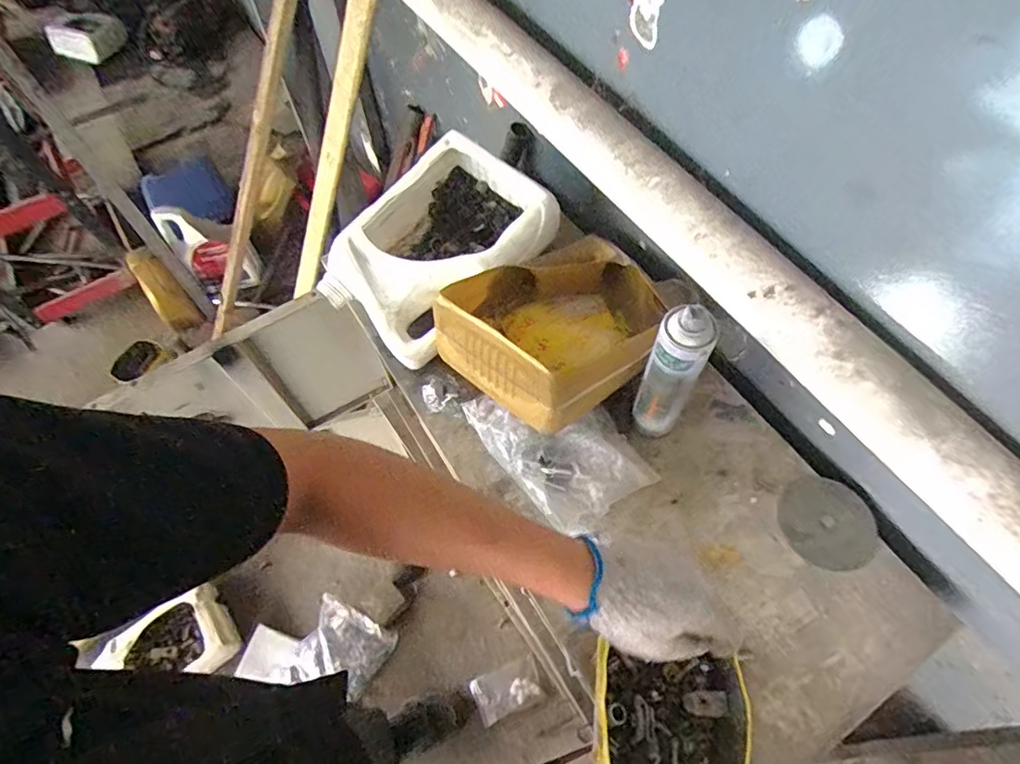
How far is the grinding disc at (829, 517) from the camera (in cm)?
61.6
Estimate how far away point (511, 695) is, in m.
1.187
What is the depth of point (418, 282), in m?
0.706
